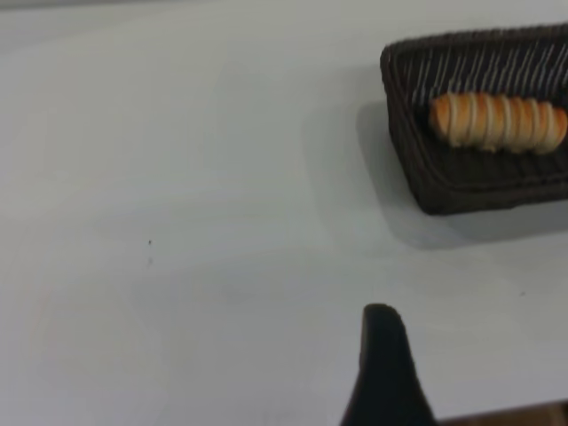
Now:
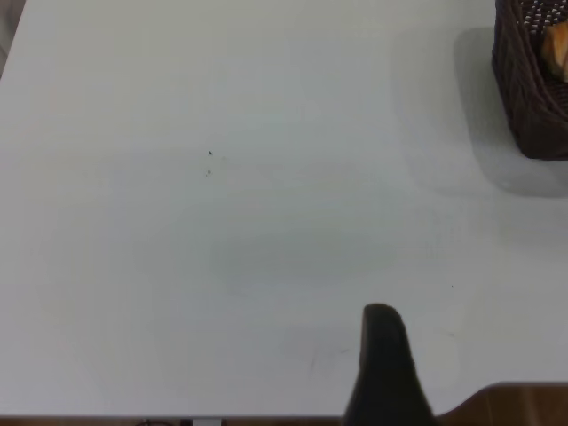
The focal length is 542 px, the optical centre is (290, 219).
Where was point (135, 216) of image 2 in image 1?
[82, 311]
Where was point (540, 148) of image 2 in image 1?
[436, 207]
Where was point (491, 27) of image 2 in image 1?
[384, 102]
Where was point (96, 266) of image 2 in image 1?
[48, 364]
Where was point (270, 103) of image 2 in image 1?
[199, 188]
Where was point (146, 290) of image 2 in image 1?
[100, 381]
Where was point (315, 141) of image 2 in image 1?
[244, 219]
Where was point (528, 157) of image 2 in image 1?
[429, 214]
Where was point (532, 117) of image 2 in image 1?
[425, 184]
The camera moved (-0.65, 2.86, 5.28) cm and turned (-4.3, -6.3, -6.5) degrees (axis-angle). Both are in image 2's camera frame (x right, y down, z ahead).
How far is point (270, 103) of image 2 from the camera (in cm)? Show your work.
In image 1: (199, 188)
Lens distortion: small
Without the rotation = (199, 188) rotated by (4.3, 6.3, 6.5) degrees = (265, 141)
Disparity in y = 141 − 103 = 38 px
Pixels from centre = 141 − 219 = -78 px
Depth = (focal length × move down − pixels from centre × move ahead) / disparity = (542 × 2.86 − (-78) × 5.28) / 38 = (1550.12 − (-411.84)) / 38 = 1961.96 / 38 = 51.6 cm
